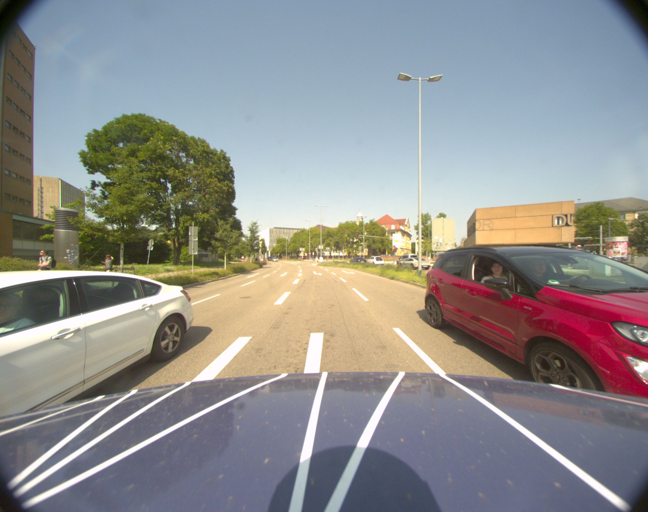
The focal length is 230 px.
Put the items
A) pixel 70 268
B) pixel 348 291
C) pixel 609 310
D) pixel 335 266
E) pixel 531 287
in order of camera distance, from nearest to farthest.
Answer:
pixel 609 310 < pixel 531 287 < pixel 348 291 < pixel 70 268 < pixel 335 266

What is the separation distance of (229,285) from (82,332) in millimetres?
12741

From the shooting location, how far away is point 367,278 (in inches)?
648

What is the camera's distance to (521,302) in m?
2.61

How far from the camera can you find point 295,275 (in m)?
20.2

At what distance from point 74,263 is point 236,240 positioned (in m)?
10.4

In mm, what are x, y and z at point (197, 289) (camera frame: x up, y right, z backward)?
(-1748, -7287, -12932)

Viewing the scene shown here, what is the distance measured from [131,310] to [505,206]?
36.1m

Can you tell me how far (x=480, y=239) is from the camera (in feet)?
96.4

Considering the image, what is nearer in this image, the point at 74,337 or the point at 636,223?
the point at 74,337

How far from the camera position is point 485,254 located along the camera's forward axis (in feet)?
106

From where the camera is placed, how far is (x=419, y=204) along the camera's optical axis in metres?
13.4

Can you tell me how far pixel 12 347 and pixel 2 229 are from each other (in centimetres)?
2623

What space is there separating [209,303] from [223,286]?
5.42 metres

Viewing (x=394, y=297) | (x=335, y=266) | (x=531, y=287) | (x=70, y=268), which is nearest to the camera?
(x=531, y=287)

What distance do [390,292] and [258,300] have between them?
560cm

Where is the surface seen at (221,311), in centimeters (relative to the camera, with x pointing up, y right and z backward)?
(-170, -333, -730)

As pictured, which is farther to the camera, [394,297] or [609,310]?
[394,297]

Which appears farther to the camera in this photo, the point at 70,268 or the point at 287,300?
the point at 70,268

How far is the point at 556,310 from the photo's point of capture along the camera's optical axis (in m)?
2.25

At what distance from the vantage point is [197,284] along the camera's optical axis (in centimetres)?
1471

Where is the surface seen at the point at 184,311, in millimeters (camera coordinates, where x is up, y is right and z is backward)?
(-947, -2533, -4105)

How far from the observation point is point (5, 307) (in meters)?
1.95
